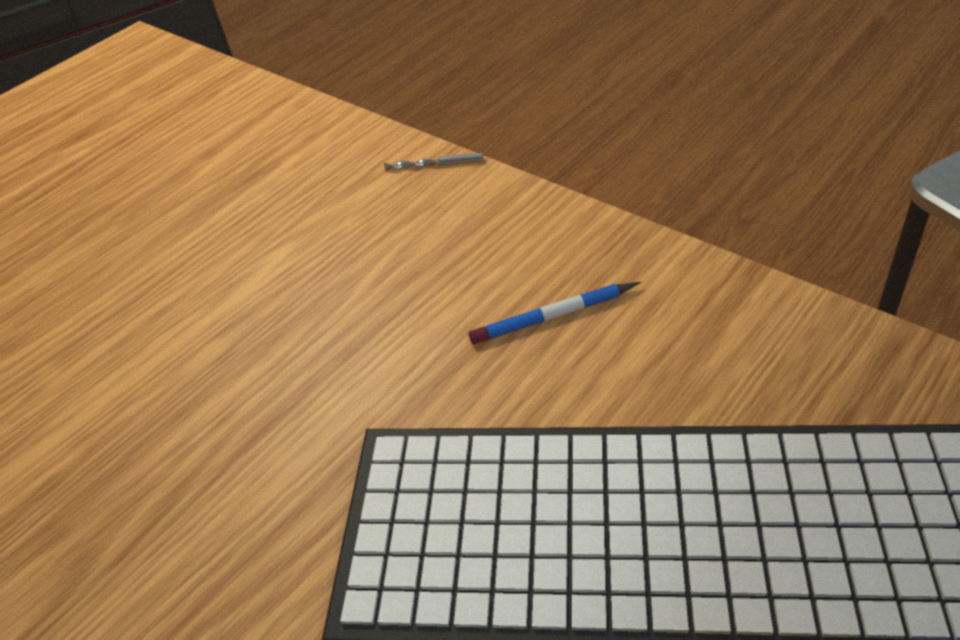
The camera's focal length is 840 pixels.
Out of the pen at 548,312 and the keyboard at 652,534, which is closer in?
The keyboard is closer.
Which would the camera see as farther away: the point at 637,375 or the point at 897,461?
It's the point at 637,375.
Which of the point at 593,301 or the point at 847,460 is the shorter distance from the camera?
The point at 847,460 is nearer.
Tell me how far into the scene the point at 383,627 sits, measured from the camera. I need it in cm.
That's 41.5 cm.
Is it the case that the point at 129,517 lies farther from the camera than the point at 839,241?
No.
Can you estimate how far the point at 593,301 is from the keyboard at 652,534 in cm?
Estimated: 18.1 cm.
